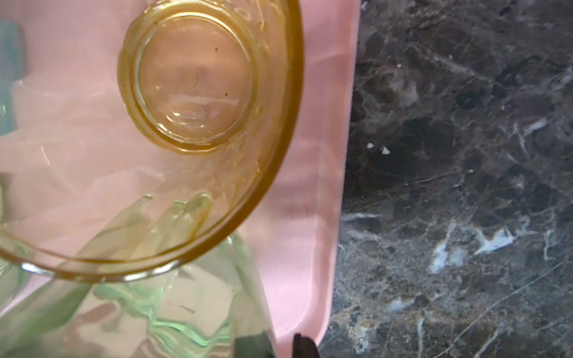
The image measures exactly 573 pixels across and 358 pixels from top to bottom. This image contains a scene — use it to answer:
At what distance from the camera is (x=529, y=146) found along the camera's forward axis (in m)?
0.16

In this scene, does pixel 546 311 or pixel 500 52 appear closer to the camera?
pixel 500 52

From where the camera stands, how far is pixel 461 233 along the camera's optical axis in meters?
0.17

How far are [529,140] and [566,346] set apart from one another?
110 millimetres

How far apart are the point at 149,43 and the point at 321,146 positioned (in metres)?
0.09

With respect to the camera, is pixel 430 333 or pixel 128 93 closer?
pixel 128 93

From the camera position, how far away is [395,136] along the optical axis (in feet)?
0.52

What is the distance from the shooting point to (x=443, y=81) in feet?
0.50

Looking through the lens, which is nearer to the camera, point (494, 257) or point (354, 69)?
point (354, 69)

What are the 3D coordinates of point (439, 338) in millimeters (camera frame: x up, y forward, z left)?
(-79, 183, -81)

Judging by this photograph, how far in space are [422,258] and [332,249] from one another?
1.97 inches

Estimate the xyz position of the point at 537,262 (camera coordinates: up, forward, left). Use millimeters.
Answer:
(-39, 174, -128)

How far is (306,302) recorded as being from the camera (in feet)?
0.56

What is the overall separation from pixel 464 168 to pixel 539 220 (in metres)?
0.05

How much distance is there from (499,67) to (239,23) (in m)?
0.12

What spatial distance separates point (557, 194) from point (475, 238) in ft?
0.14

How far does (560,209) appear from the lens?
0.17 meters

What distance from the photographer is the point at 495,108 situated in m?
0.16

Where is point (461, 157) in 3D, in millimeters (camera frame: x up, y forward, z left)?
(10, 161, -84)

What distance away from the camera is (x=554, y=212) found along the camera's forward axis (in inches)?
6.64

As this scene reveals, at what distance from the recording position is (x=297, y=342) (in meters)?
0.09
